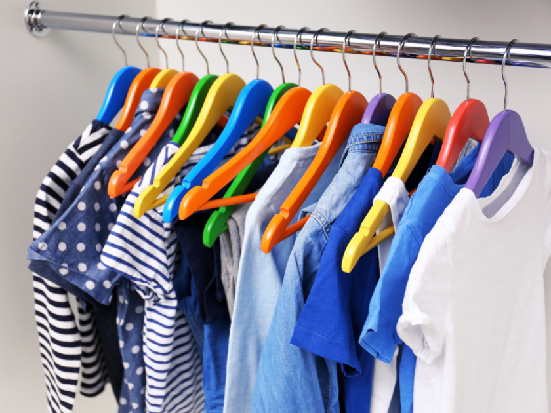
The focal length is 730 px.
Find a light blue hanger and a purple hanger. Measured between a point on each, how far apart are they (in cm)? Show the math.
Light blue hanger: pixel (227, 136), depth: about 78.2 cm
Purple hanger: pixel (500, 141), depth: about 69.8 cm
Gap across the image: about 26.5 cm
Depth gap = 78.2 - 69.8 = 8.4 cm
Distance = sqrt(gap across the image^2 + depth gap^2) = sqrt(26.5^2 + 8.4^2) = 27.8 cm
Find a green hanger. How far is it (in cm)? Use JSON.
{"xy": [240, 179], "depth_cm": 79.8}
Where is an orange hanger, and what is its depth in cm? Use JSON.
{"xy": [319, 162], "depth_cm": 73.6}
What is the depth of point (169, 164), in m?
0.777
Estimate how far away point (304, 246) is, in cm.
68.0
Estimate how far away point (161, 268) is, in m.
0.812
